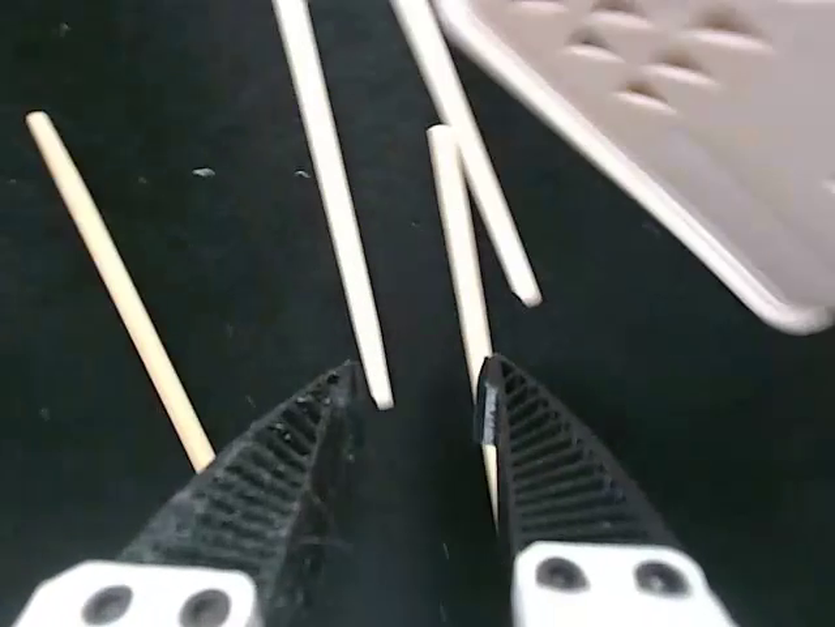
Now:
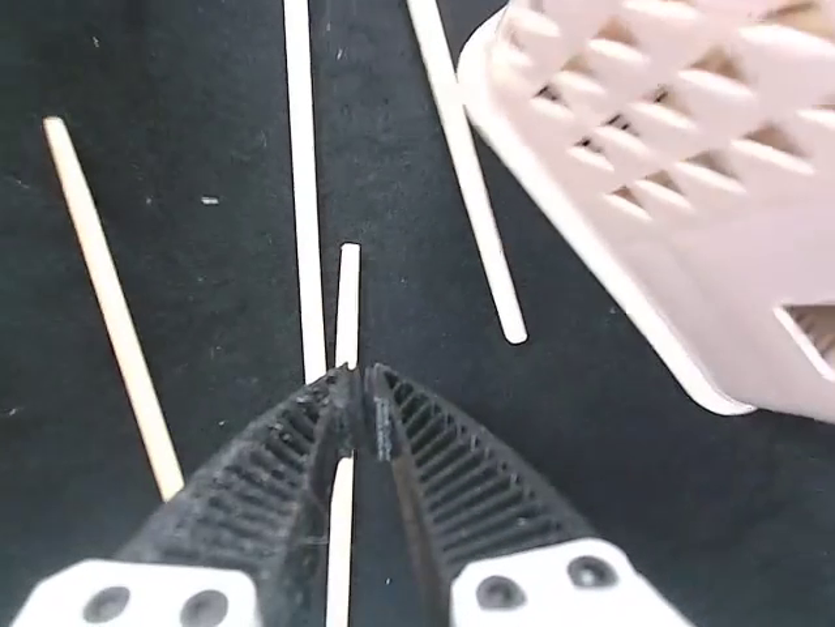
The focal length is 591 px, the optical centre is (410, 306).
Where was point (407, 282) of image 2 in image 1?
[418, 228]
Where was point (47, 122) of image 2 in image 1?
[31, 118]
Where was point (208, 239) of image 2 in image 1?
[206, 213]
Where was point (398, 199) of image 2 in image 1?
[396, 141]
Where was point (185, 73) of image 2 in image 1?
[159, 46]
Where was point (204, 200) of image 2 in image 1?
[198, 173]
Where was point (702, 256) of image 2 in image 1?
[733, 139]
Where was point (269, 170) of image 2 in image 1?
[257, 132]
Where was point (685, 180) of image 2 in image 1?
[699, 50]
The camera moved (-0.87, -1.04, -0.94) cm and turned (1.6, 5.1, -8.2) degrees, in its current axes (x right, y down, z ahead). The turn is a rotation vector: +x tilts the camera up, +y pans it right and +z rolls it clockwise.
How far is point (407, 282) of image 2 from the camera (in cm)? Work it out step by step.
Same point in image 1: (418, 228)
Lens distortion: small
With the camera's turn undone = (418, 228) rotated by (-1.6, -5.1, 8.2) degrees = (375, 243)
Disparity in y = 243 - 282 = -39 px
Pixels from centre = 243 - 306 = -63 px
Depth = (focal length * move down - pixels from centre * move ahead) / disparity = (591 * (-1.04) - (-63) * (-0.94)) / (-39) = (-614.64 - 59.22) / (-39) = -673.86 / (-39) = 17.3 cm
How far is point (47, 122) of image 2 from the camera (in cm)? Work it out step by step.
Same point in image 1: (31, 118)
Lens distortion: small
With the camera's turn undone = (31, 118) rotated by (-1.6, -5.1, 8.2) degrees = (-11, 66)
Disparity in x = -11 - 47 = -58 px
Pixels from centre = -11 - 410 = -421 px
Depth = (focal length * move right - pixels from centre * move ahead) / disparity = (591 * (-0.87) - (-421) * (-0.94)) / (-58) = (-514.17 - 395.74) / (-58) = -909.91 / (-58) = 15.7 cm
